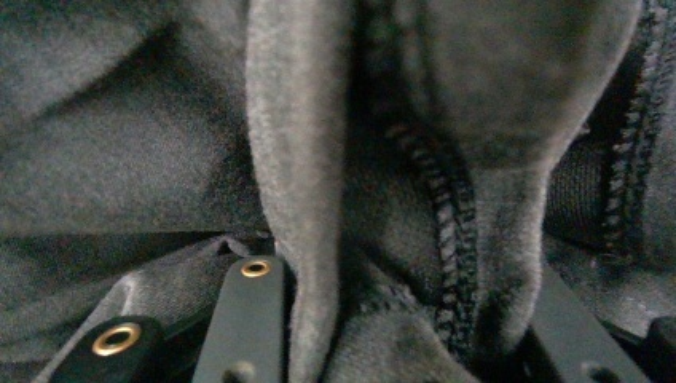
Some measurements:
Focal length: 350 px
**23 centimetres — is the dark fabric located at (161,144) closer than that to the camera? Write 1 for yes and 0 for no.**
1

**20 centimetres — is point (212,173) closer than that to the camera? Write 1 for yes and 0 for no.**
1

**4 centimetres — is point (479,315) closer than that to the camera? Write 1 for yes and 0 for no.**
0

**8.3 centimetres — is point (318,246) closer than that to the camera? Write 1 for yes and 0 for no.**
1

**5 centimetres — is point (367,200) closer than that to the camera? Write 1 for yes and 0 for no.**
0

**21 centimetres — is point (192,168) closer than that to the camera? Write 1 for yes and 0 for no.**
1

